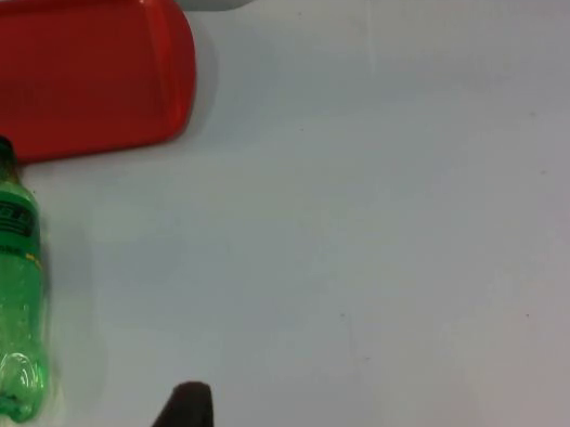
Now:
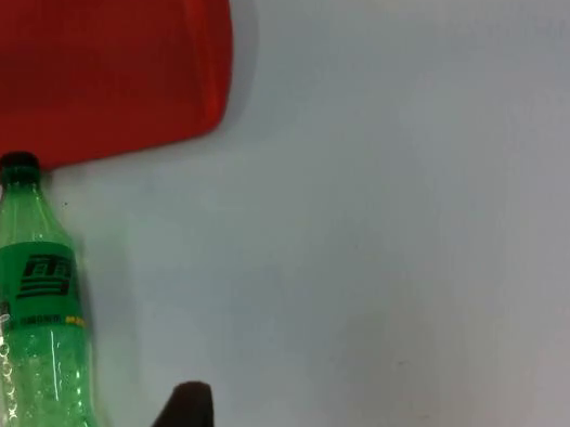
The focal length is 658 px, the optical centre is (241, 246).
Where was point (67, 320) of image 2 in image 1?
[27, 256]
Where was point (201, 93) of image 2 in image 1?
[166, 113]
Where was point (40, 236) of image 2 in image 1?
[9, 191]
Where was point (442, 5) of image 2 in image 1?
[374, 62]
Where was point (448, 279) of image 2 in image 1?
[384, 250]
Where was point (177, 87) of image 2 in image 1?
[145, 109]
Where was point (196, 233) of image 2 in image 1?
[155, 214]
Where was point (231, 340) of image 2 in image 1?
[183, 297]
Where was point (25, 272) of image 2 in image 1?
out of view
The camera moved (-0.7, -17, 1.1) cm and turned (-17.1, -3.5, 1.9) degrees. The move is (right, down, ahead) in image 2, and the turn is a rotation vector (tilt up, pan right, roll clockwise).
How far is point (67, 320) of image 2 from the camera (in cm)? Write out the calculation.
Same point in image 1: (27, 256)
Lens distortion: small
Corrected for the turn = (27, 256) rotated by (17.1, 3.5, -1.9) degrees = (61, 63)
Shift in y = 63 − 320 = -257 px
Pixels from centre = 63 − 246 = -183 px
Depth = (focal length × move down − pixels from centre × move ahead) ÷ shift = (658 × (-17) − (-183) × 1.1) ÷ (-257) = (-11186 − (-201.3)) ÷ (-257) = -10984.7 ÷ (-257) = 42.7 cm
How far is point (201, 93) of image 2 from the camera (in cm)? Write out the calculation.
Same point in image 1: (166, 113)
Lens distortion: small
Corrected for the turn = (166, 113) rotated by (17.1, 3.5, -1.9) degrees = (192, -108)
Shift in y = -108 − 93 = -201 px
Pixels from centre = -108 − 246 = -354 px
Depth = (focal length × move down − pixels from centre × move ahead) ÷ shift = (658 × (-17) − (-354) × 1.1) ÷ (-201) = (-11186 − (-389.4)) ÷ (-201) = -10796.6 ÷ (-201) = 53.7 cm
